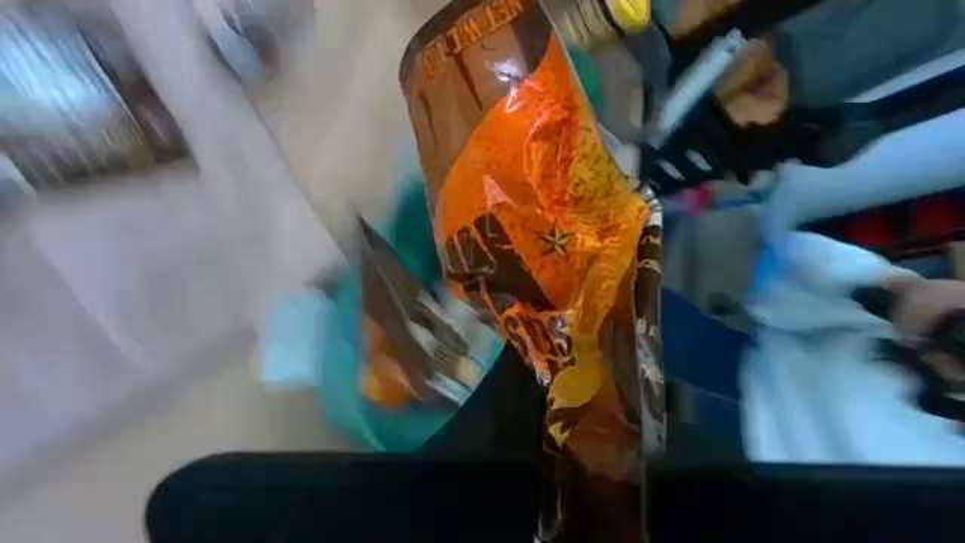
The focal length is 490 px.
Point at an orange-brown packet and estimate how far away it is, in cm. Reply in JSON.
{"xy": [545, 220], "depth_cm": 8.3}
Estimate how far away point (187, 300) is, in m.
0.23
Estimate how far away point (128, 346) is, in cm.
21.1
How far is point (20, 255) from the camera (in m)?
0.19
